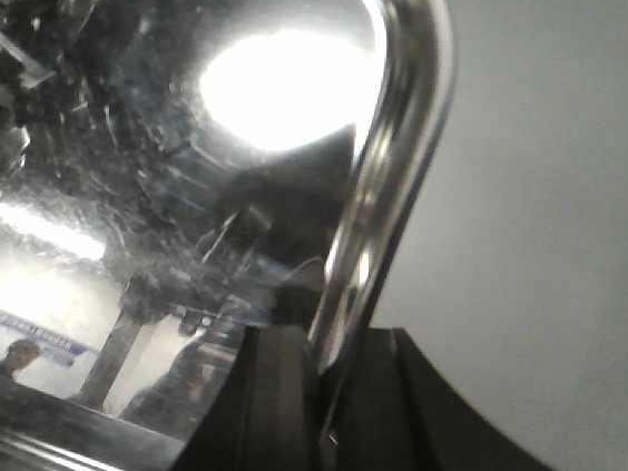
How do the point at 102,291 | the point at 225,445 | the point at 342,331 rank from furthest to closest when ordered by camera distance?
the point at 102,291 > the point at 342,331 > the point at 225,445

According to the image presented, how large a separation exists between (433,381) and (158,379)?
12.5cm

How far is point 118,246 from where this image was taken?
0.183 metres

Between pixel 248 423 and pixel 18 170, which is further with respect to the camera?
pixel 18 170

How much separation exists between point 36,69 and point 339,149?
0.102m

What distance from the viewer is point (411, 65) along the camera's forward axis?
0.531ft

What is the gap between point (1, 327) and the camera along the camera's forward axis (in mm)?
193

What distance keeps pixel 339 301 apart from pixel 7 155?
0.117m

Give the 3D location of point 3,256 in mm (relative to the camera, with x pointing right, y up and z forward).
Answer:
(-103, -7, 186)

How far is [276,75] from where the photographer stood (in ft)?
0.538

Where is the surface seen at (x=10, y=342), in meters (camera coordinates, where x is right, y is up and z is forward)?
(-0.104, -0.037, 0.194)

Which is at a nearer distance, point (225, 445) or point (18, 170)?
point (225, 445)

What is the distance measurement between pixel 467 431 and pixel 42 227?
15.6cm

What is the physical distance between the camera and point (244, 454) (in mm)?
78

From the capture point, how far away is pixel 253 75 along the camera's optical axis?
0.540 feet

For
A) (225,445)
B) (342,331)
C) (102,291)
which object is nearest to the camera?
(225,445)

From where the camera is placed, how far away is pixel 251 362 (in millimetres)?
102

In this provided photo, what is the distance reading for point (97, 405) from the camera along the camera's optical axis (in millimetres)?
196

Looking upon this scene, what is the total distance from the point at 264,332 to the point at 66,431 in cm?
12.5

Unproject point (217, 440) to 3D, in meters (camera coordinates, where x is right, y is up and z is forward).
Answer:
(-0.014, -0.030, 0.081)

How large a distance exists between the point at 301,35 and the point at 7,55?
93 mm

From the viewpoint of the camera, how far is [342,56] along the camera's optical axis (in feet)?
0.523

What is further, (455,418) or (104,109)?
(104,109)
